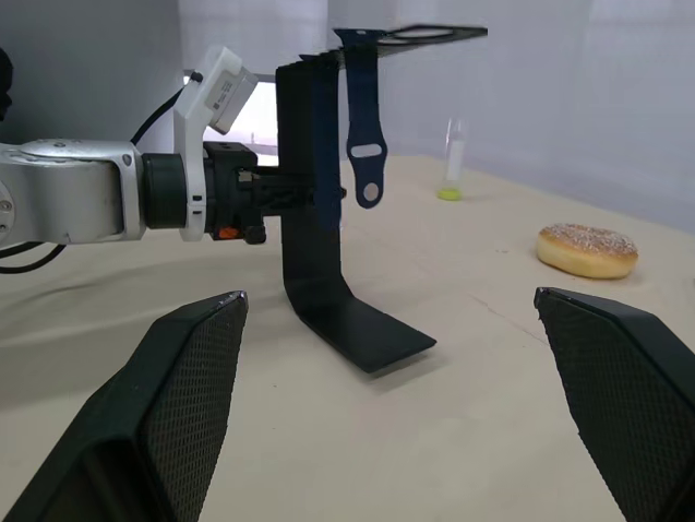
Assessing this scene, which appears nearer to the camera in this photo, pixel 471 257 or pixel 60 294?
pixel 60 294

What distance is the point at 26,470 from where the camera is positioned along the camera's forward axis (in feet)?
0.610

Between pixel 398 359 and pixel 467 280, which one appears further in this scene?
pixel 467 280

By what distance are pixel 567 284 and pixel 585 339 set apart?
352 mm

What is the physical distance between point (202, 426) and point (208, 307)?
0.85 inches

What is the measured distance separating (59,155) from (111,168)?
0.082 feet

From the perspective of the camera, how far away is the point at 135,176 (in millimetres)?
243

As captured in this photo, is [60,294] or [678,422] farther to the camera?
[60,294]

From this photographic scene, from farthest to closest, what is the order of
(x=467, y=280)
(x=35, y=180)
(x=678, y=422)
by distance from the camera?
1. (x=467, y=280)
2. (x=35, y=180)
3. (x=678, y=422)

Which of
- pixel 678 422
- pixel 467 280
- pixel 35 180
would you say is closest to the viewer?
pixel 678 422

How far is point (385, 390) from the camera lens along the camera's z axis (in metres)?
0.248

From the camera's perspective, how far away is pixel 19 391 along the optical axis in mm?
227

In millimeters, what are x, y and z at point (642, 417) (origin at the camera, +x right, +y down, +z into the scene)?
(46, 25, 67)

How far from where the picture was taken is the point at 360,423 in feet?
0.732

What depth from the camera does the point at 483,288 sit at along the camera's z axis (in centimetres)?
37.8

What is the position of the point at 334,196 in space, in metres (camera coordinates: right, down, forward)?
(-0.009, -0.041, 0.275)

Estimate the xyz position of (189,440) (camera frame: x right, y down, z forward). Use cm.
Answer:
(-2.6, 2.9, 6.9)

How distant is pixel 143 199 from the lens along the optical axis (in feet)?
0.825

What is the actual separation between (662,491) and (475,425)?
17.2 centimetres

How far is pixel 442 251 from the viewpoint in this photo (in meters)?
0.451

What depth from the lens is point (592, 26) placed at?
0.762m

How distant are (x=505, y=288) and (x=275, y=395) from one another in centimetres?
23.5

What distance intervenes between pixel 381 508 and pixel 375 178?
0.571ft
